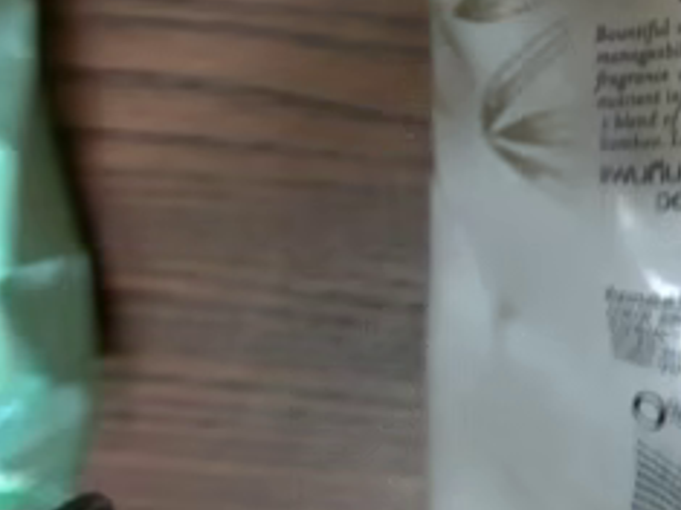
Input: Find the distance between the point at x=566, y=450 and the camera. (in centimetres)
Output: 12.0 centimetres
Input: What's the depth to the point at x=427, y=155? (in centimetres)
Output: 14.6 centimetres
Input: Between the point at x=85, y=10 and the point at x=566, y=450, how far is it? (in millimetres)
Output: 95 millimetres
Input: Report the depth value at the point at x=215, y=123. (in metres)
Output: 0.150 metres
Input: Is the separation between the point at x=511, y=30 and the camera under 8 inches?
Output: yes
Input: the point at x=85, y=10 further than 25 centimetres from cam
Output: no
